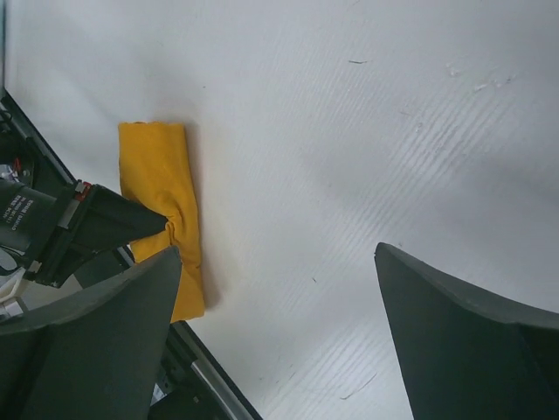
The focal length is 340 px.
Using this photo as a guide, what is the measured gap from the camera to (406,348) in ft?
0.381

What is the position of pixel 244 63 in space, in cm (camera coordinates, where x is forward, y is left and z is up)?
(30.1, 3.2, 13.4)

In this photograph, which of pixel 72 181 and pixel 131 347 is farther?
pixel 72 181

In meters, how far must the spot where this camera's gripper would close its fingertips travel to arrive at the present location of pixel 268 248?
0.169

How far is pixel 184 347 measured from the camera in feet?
1.418

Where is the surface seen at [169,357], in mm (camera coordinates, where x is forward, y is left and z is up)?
(444, 145, -187)

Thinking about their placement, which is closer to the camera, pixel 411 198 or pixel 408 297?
pixel 408 297

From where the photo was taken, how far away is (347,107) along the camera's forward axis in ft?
0.820

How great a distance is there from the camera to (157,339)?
0.121 metres

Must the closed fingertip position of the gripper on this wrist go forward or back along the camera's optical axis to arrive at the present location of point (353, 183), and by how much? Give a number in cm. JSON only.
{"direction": "forward", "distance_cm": 10.8}

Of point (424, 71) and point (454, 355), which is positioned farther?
point (424, 71)

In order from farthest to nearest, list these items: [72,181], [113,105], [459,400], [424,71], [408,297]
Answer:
1. [72,181]
2. [113,105]
3. [424,71]
4. [408,297]
5. [459,400]

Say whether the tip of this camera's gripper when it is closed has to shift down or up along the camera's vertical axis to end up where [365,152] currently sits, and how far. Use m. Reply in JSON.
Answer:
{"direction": "up", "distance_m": 0.062}

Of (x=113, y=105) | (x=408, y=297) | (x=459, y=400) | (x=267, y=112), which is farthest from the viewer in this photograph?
(x=113, y=105)

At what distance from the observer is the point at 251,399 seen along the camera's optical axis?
1.213 ft

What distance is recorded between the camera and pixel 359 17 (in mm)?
235

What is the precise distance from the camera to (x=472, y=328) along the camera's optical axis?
0.076 m

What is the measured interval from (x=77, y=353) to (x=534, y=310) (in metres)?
0.105

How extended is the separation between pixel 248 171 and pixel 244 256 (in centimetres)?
8.5

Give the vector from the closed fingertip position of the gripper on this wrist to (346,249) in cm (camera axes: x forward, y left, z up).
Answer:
(12.0, -5.3, -1.0)

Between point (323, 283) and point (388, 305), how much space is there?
0.153m

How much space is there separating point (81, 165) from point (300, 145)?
40.1 centimetres

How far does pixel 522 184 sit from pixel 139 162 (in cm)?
31.8

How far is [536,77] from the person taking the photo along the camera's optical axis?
0.183 m

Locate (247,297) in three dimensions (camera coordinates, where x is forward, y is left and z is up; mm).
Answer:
(346, 34, -84)

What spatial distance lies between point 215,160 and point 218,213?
0.178 feet

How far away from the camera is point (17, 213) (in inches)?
11.61
